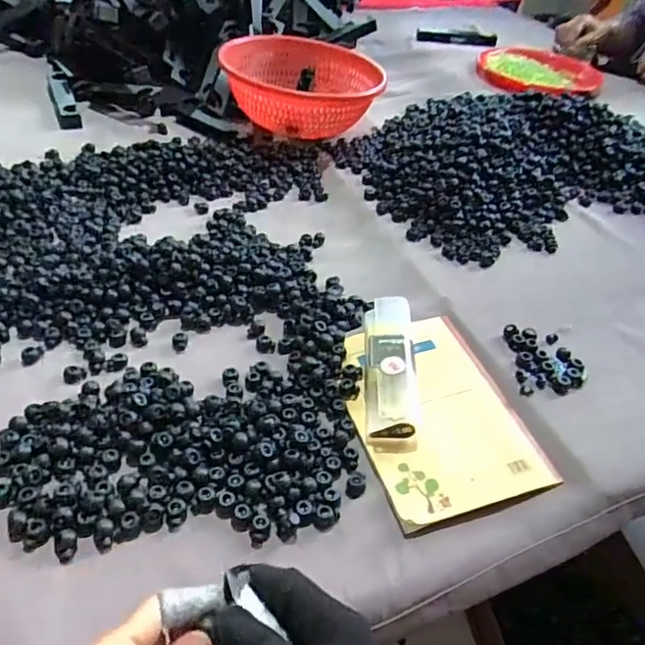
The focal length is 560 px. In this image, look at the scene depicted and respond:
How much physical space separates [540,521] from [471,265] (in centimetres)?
33.1

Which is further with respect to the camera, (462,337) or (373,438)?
(462,337)

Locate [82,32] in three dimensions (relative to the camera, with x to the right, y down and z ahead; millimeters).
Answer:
(-416, -503, 983)

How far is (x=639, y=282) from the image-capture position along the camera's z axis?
67.8cm

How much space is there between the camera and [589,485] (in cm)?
45.5

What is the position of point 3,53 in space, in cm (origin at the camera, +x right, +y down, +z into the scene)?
(-66.0, -55.7, 117.2)

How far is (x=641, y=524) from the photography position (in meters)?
1.171

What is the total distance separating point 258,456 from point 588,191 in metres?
0.678

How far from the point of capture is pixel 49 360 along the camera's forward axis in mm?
533

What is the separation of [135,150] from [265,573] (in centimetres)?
66.7

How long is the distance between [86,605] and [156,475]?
9.6 centimetres

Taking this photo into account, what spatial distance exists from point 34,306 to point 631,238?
750mm

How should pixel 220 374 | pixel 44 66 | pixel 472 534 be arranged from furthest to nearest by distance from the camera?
pixel 44 66
pixel 220 374
pixel 472 534

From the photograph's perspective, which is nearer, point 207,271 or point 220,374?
point 220,374

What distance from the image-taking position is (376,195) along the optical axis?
78.7 centimetres

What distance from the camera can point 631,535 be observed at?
3.943 feet

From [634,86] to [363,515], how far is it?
1274 mm

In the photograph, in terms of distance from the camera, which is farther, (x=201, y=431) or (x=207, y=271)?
(x=207, y=271)

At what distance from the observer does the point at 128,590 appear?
38.5cm

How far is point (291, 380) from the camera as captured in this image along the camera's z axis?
527 mm

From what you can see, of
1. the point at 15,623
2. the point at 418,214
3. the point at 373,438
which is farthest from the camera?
the point at 418,214

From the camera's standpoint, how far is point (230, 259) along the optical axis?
0.635 meters

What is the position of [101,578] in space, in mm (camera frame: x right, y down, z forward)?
(-152, 176, 388)
